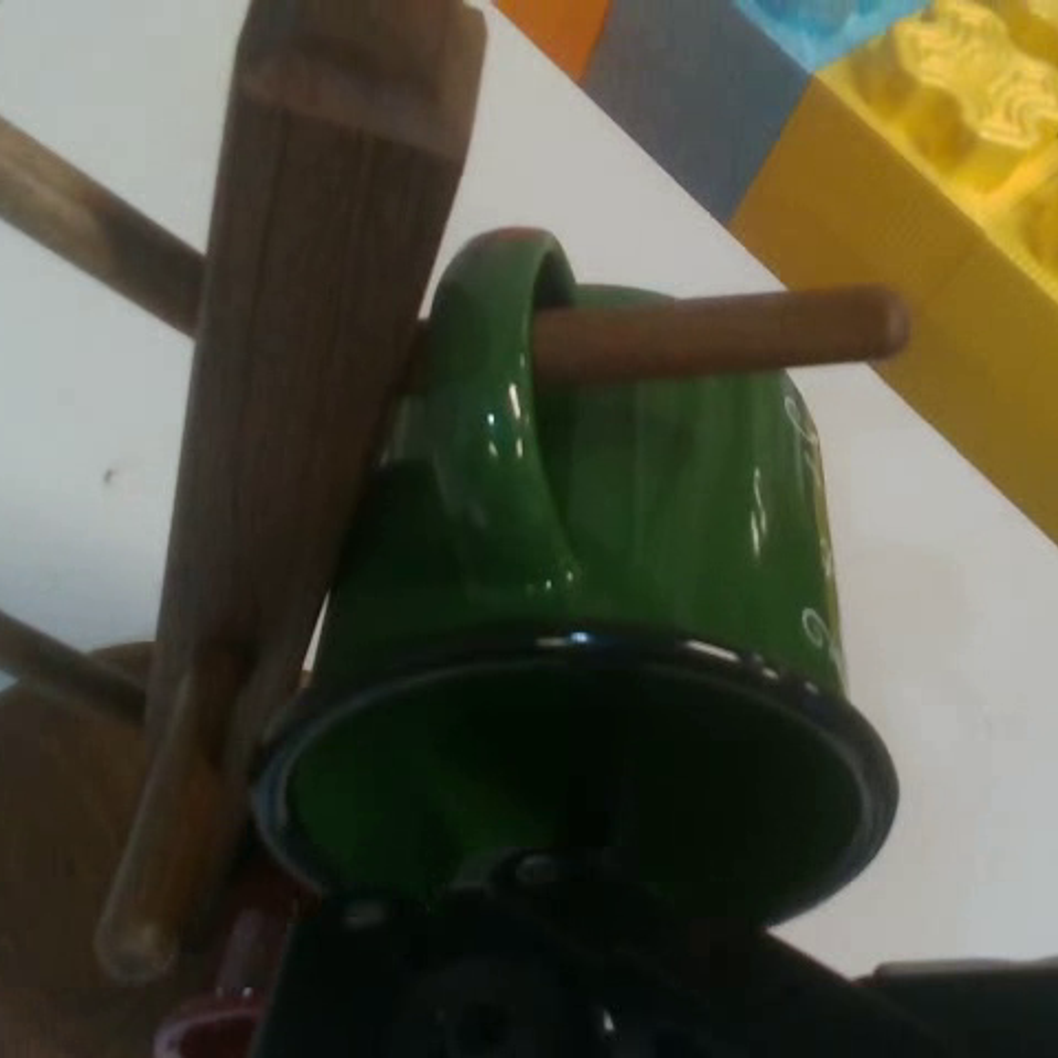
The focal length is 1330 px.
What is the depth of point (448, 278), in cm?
16.6
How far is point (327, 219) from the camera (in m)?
0.136
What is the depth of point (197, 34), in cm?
53.3
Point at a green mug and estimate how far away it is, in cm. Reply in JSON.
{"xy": [578, 649], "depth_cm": 15.9}
